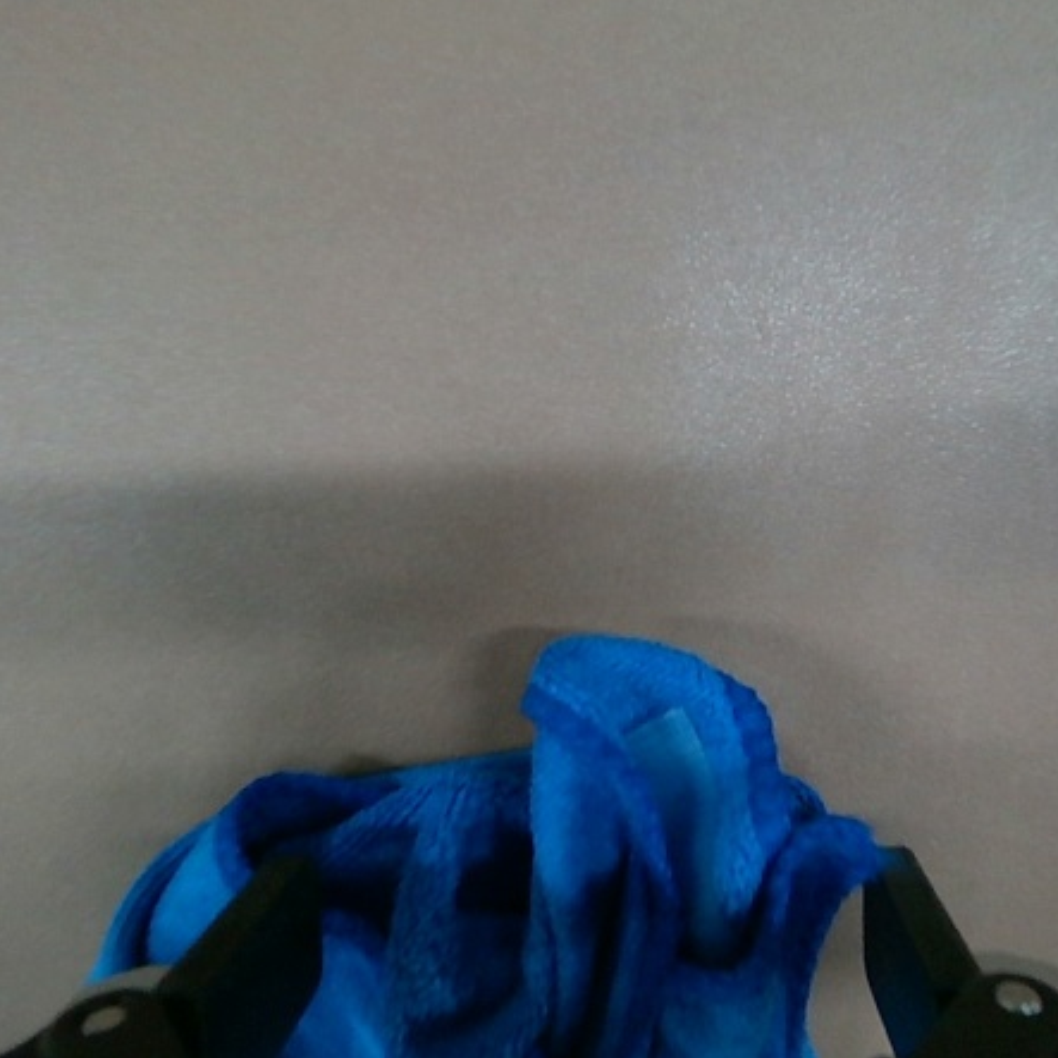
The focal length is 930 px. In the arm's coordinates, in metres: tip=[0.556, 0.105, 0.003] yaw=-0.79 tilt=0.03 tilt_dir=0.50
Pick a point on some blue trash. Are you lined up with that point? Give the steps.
Blue trash: pixel (519, 923)
Going straight down, the gripper lands at: (592, 867)
Error right in the picture ≈ -0.010 m
Error up in the picture ≈ 0.001 m
Picture right, in the arm's axes = (cos(yaw), sin(yaw)) = (cos(-0.79), sin(-0.79)) = (0.704, -0.710)
Picture up, in the arm's axes = (-sin(yaw), cos(yaw)) = (0.710, 0.704)
Move = error right × picture right + error up × picture up = -0.010 × (0.704, -0.710) + 0.001 × (0.710, 0.704) = (-0.006, 0.008) m
New position = tip + move = (0.556, 0.105) + (-0.006, 0.008) = (0.550, 0.113) m
Length of the move = √((-0.006)² + 0.008²) = 0.010 m
Lined up (within 0.02 m)? 0.010 < 0.02, so yes
